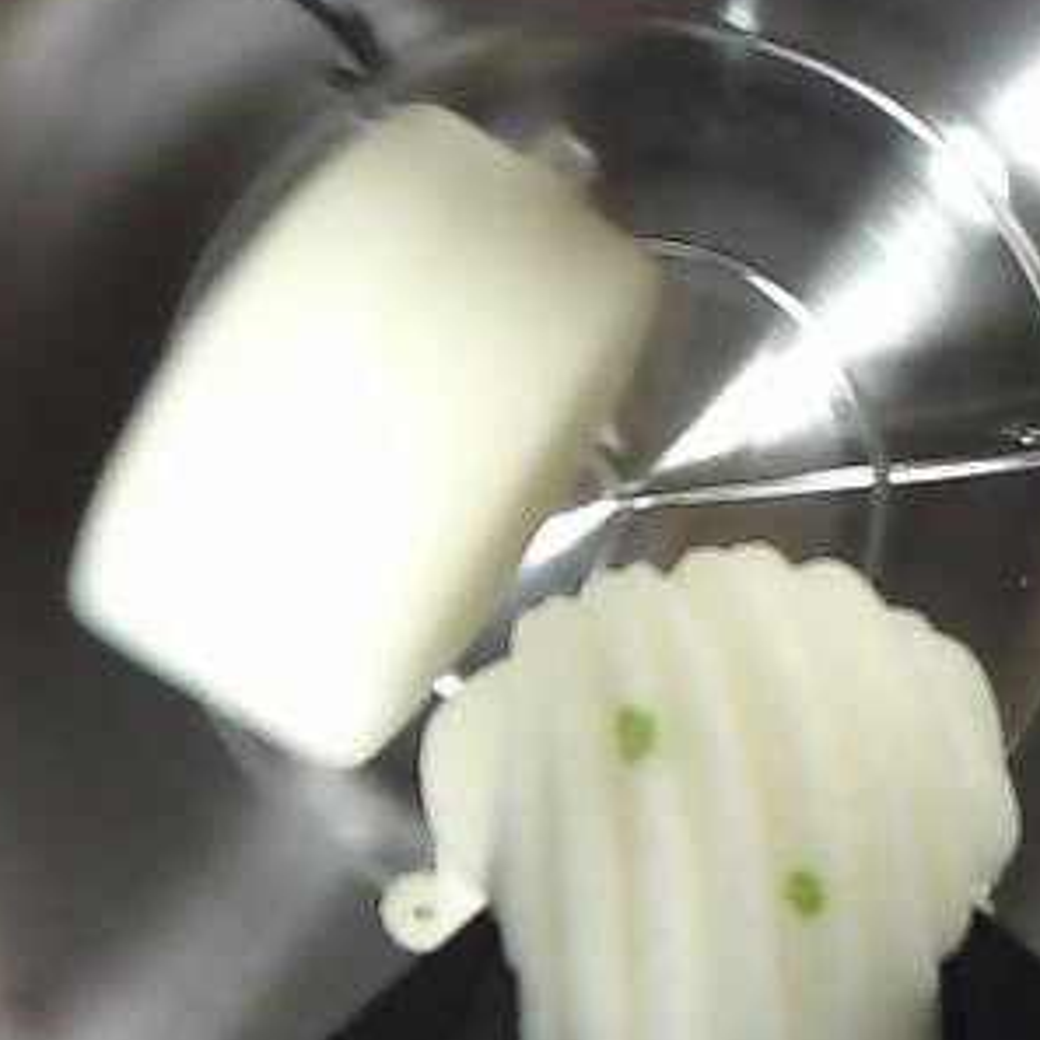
How much jaw opening does the smooth cream-white block at (383, 390) require, in cm? around 3.6 cm
please estimate depth for the smooth cream-white block at (383, 390)
[cm] around 14.1 cm
